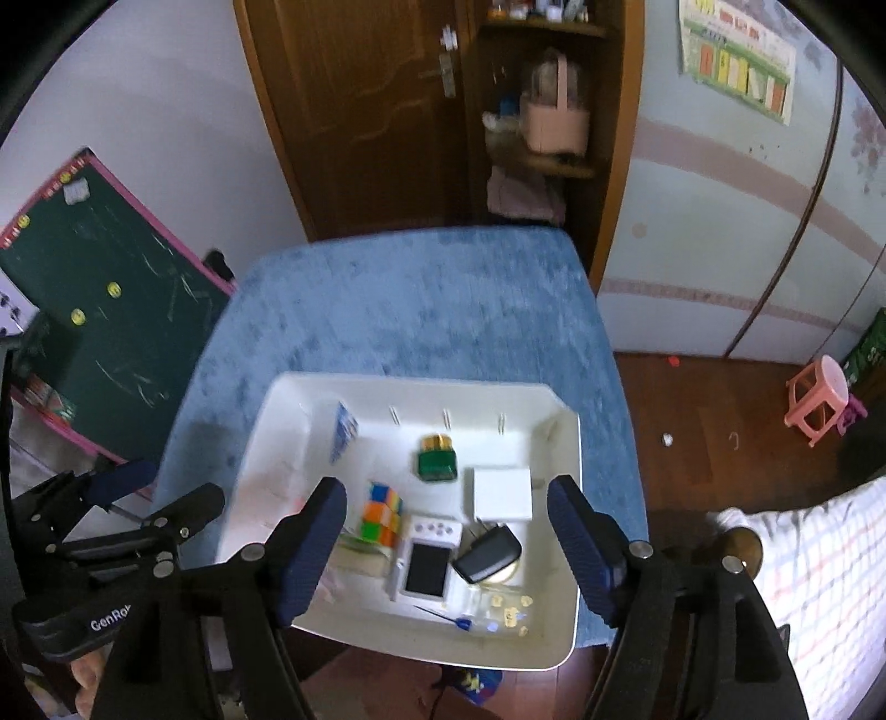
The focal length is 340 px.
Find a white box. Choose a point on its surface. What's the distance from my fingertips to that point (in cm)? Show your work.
Where the fingertips would meet: at (451, 485), depth ≈ 12.9 cm
White box: at (503, 492), depth ≈ 30.3 cm
Forward = object depth − fingertip depth = 30.3 − 12.9 = 17.4 cm
Right of the fingertips ≈ 4.9 cm
Down from the fingertips ≈ 5.6 cm
Straight-line distance = √(forward² + right² + down²) = √(17.4² + 4.9² + 5.6²) = 18.9 cm
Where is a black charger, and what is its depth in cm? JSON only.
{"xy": [490, 551], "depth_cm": 26.2}
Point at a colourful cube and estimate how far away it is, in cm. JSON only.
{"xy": [380, 512], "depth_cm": 27.8}
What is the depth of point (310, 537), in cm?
8.5
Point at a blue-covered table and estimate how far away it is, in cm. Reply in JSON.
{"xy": [399, 309], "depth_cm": 48.4}
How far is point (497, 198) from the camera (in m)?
1.004
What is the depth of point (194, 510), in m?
0.114
